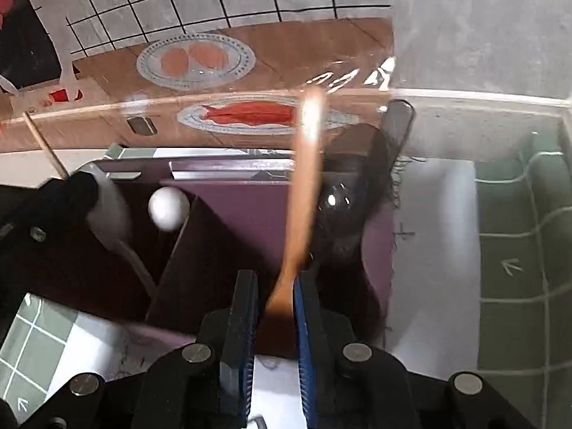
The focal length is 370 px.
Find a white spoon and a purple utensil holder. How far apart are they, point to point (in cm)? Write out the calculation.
White spoon: pixel (168, 208), depth ≈ 17.3 cm
Purple utensil holder: pixel (252, 214), depth ≈ 18.1 cm
Gap in the image plane ≈ 4.0 cm
Depth gap = 18.1 − 17.3 = 0.8 cm
Straight-line distance = √(gap in the image plane² + depth gap²) = √(4.0² + 0.8²) = 4.1 cm
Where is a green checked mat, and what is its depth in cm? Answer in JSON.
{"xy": [531, 261], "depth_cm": 19.9}
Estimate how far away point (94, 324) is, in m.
0.256
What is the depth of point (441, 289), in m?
0.214
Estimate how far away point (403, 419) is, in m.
0.056
